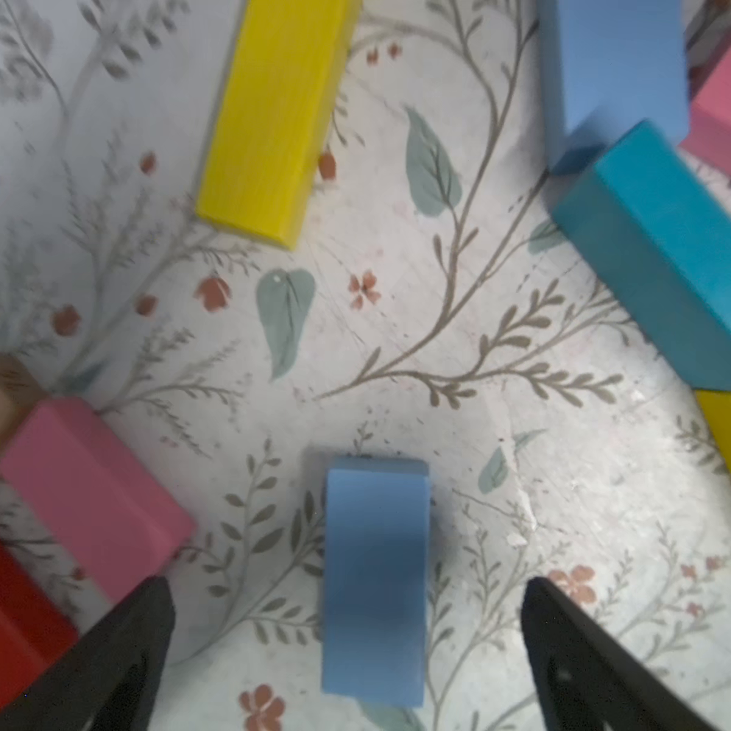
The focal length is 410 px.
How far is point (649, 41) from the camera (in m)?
0.102
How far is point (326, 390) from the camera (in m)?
0.129
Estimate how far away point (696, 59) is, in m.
0.113
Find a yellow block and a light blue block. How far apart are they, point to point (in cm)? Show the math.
Yellow block: pixel (293, 34), depth ≈ 11.5 cm
Light blue block: pixel (614, 82), depth ≈ 10.3 cm
Gap across the image ≈ 8.4 cm
Depth gap = 11.5 - 10.3 = 1.2 cm
Total distance = sqrt(gap across the image^2 + depth gap^2) = sqrt(8.4^2 + 1.2^2) = 8.5 cm
